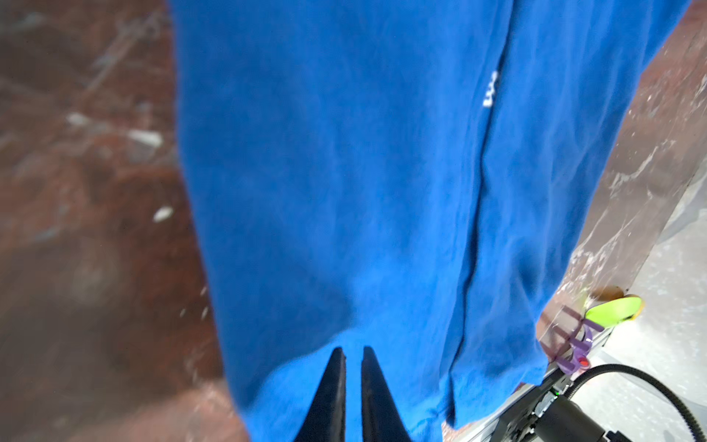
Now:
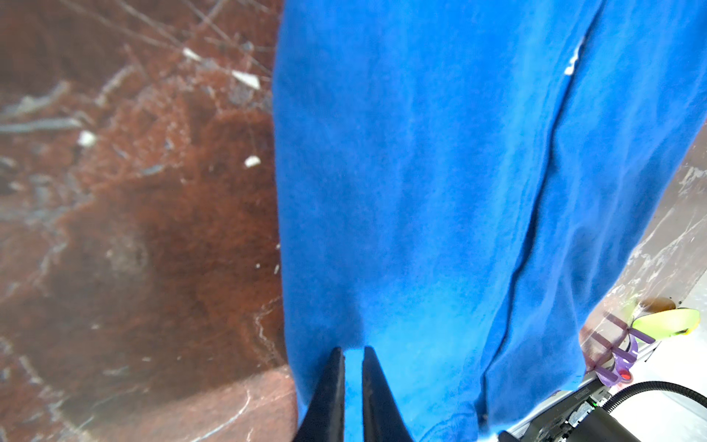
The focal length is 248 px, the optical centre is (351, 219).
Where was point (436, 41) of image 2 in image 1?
[346, 88]
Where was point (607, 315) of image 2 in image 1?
[562, 308]
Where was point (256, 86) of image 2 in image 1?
[159, 142]
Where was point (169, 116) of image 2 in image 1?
[60, 180]
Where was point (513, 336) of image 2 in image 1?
[469, 340]
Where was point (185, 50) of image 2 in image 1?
[69, 116]
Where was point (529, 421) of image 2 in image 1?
[498, 417]
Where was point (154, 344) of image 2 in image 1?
[69, 405]
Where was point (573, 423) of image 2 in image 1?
[539, 413]
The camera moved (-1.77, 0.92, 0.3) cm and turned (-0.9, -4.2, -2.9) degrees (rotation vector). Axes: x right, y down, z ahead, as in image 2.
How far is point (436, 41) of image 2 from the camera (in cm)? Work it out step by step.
Same point in image 1: (346, 88)
Lens distortion: small, but non-square pixels can throw off triangulation
Depth by eye ≈ 6.8 cm
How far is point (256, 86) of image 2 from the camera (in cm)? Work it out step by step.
Same point in image 1: (159, 142)
Lens distortion: small, but non-square pixels can throw off triangulation
Depth by eye ≈ 5.8 cm
